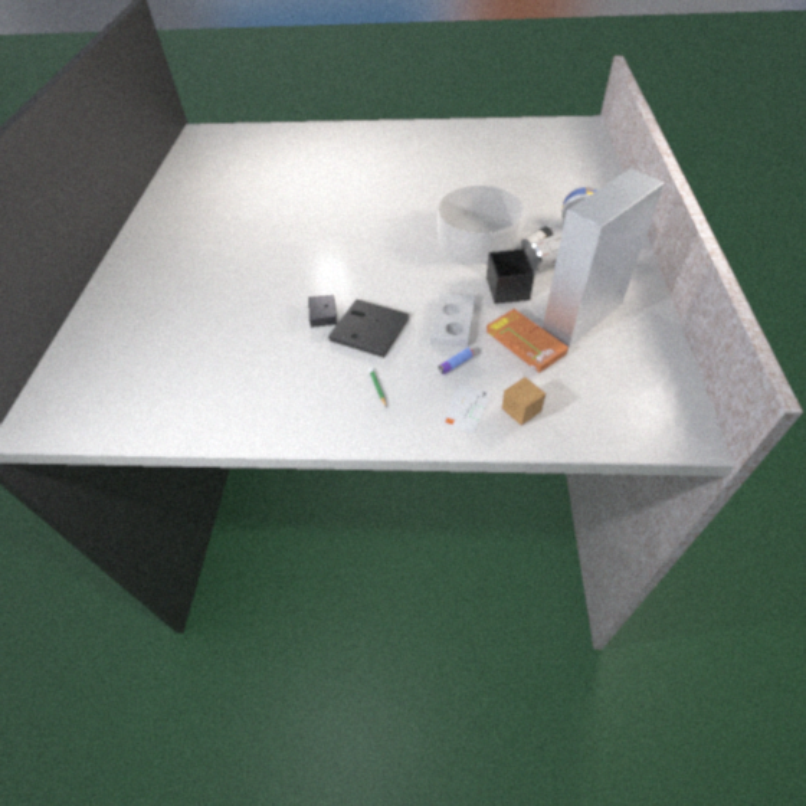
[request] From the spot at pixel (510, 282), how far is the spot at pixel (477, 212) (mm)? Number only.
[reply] 286
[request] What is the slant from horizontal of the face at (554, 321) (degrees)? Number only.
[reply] 90
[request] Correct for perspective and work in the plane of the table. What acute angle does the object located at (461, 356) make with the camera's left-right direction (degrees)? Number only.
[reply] 37
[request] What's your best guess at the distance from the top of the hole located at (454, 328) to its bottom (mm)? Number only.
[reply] 13
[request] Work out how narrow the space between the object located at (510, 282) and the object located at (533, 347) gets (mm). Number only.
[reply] 35
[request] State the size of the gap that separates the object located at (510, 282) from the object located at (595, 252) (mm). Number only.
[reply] 66
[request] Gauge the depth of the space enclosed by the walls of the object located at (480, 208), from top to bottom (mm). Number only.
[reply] 64
